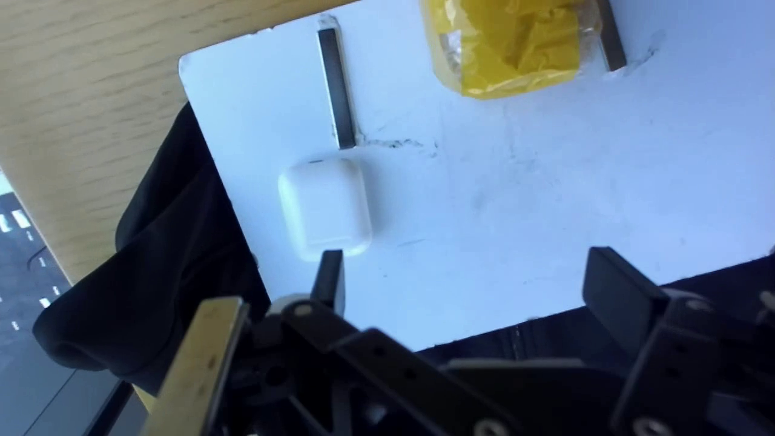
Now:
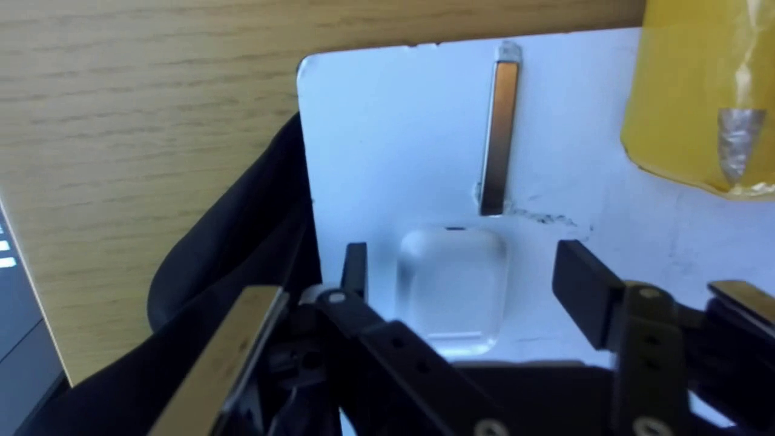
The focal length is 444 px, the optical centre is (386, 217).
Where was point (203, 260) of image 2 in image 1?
[141, 209]
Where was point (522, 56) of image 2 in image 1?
[338, 22]
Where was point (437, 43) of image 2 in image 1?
[271, 27]
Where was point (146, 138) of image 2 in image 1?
[97, 135]
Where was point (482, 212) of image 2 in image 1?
[340, 146]
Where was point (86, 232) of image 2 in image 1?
[75, 208]
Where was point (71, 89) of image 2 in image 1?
[41, 110]
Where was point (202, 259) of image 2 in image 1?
[141, 208]
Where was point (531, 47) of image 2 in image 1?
[342, 14]
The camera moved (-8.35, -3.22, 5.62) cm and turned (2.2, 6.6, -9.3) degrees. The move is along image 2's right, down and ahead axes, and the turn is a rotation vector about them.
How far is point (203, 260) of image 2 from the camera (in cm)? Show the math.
Match in image 1: (141, 209)
Lens distortion: small
With the camera's turn undone = (141, 209) rotated by (-2.2, -6.6, 9.3) degrees = (74, 179)
Shift in x = 74 - 203 = -129 px
Pixels from centre = 74 - 386 = -312 px
Depth = (focal length * move right - pixels from centre * move ahead) / shift = (444 * (-8.35) - (-312) * 5.62) / (-129) = (-3707.4 - (-1753.44)) / (-129) = -1953.96 / (-129) = 15.1 cm
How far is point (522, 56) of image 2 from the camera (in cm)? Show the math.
Match in image 1: (338, 22)
Lens distortion: small
With the camera's turn undone = (338, 22) rotated by (-2.2, -6.6, 9.3) degrees = (318, 30)
Shift in x = 318 - 522 = -204 px
Pixels from centre = 318 - 386 = -68 px
Depth = (focal length * move right - pixels from centre * move ahead) / shift = (444 * (-8.35) - (-68) * 5.62) / (-204) = (-3707.4 - (-382.16)) / (-204) = -3325.24 / (-204) = 16.3 cm
